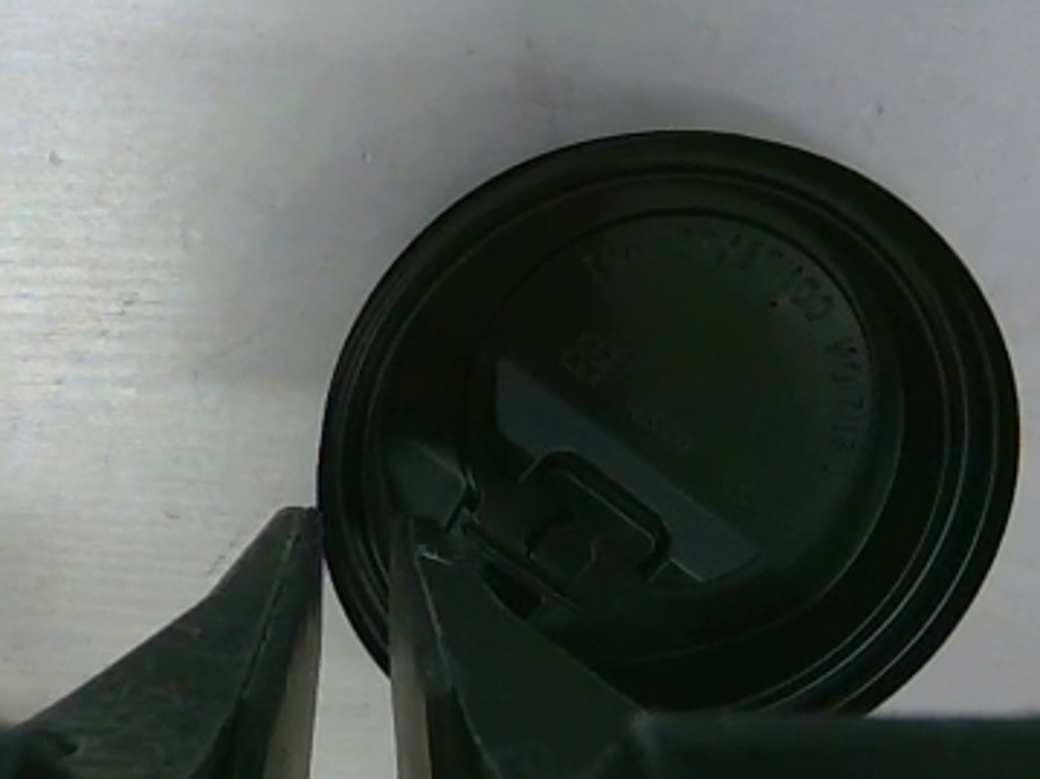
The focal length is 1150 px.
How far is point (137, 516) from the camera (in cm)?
18.4
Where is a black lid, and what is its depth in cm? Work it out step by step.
Pixel: (685, 375)
Edge pixels: (339, 367), (1015, 470)
Apparent span = sqrt((1015 - 339)**2 + (470 - 367)**2) = 684 px
Physical span ~ 9.2 cm
Distance from the camera = focal length * physical span / apparent span = 1150 * 9.2 / 684 = 15.5 cm
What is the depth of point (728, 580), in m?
0.168
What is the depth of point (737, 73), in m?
0.157
